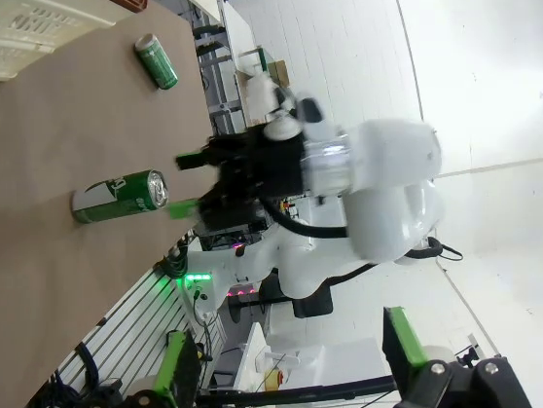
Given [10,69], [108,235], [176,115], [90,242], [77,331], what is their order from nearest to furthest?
[10,69], [77,331], [90,242], [108,235], [176,115]

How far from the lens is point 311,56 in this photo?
427.5 cm

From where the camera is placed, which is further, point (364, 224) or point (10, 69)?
point (364, 224)

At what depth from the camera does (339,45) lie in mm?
4182

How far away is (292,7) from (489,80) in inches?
111.15

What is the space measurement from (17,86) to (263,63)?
238.4 cm

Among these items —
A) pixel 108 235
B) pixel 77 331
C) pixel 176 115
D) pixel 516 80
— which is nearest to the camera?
pixel 77 331

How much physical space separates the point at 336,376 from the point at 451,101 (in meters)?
4.18

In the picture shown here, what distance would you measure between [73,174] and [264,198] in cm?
28.2

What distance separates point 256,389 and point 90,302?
0.89 meters

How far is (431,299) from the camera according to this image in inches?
157.67

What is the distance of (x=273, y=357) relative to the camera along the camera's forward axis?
1331 millimetres

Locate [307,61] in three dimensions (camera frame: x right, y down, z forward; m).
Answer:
(0.462, -1.841, 4.301)

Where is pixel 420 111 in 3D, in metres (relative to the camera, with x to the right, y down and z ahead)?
(1.960, -1.236, 4.267)

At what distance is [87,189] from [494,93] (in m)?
5.05

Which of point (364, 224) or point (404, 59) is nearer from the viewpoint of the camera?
point (364, 224)

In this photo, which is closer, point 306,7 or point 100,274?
point 100,274

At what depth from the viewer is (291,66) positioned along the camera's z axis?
171.09 inches

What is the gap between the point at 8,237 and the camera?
320 millimetres

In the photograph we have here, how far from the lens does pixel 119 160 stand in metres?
0.58

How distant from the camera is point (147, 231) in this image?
0.64 m

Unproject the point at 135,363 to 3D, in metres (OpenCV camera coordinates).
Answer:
(-0.312, 0.360, 0.706)

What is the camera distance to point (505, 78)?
3.88 meters
